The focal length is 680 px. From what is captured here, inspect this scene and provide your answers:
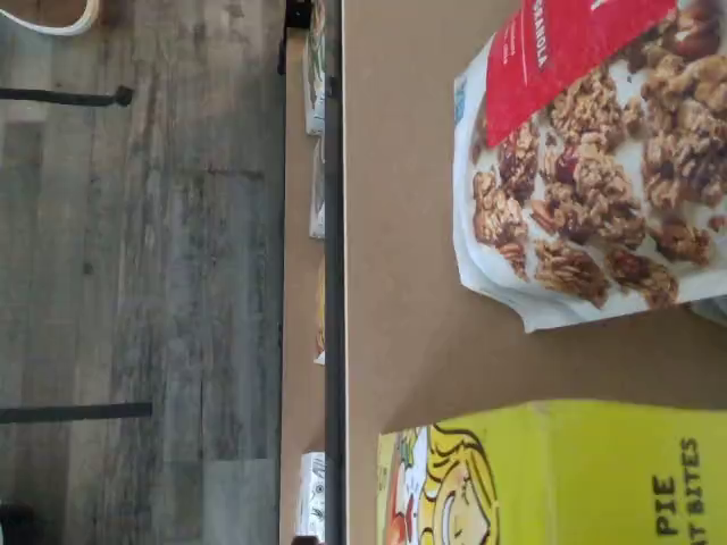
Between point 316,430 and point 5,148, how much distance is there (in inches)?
24.09

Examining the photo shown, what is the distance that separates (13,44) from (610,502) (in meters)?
1.171

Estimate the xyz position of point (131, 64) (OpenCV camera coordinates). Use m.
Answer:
(-0.375, -0.342, 1.069)

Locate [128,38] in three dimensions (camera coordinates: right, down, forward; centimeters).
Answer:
(-38.2, -38.6, 108.0)

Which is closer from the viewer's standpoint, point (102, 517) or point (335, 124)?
point (335, 124)

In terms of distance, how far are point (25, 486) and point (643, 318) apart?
85.9 cm

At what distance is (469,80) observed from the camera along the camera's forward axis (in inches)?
10.92

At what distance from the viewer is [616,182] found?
194 mm

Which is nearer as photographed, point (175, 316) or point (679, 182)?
point (679, 182)

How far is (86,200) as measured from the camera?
1.001 metres

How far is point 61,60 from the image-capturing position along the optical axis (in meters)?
1.052

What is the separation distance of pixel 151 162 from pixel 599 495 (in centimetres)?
101.2

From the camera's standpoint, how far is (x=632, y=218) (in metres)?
0.193

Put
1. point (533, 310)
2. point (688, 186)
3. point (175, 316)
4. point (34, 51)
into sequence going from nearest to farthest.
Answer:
1. point (688, 186)
2. point (533, 310)
3. point (175, 316)
4. point (34, 51)

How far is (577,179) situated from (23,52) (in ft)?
3.526

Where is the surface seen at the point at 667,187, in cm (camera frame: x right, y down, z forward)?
(7.7, -2.5, 18.0)

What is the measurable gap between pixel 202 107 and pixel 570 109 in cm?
94.7

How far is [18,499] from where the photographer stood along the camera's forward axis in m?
0.887

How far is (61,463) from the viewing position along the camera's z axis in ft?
2.970

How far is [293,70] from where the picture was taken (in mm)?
1027

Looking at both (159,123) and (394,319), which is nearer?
(394,319)

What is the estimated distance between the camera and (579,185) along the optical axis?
20.6cm

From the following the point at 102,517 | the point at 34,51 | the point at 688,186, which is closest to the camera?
the point at 688,186
